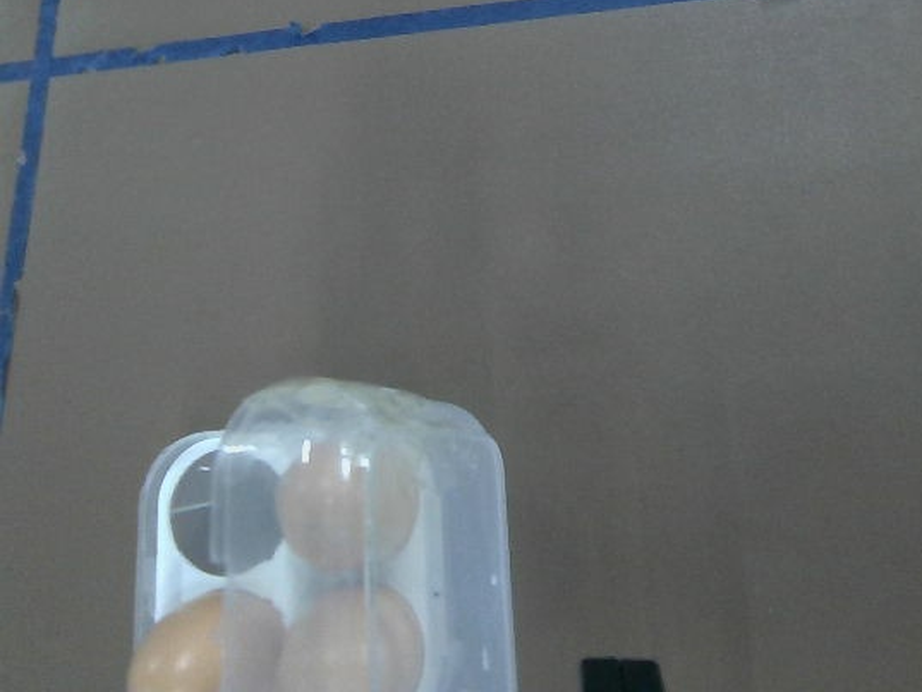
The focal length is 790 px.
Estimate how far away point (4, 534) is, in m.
0.321
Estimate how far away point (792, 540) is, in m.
0.272
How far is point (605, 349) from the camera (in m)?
0.298
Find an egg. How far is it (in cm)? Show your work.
Pixel: (340, 648)
Edges: (287, 639), (423, 639)
Size in pixels = 423 - 287 = 136 px
Actual size ≈ 3.3 cm
Distance = focal length * actual size / size in pixels = 790 * 3.3 / 136 = 19.2 cm
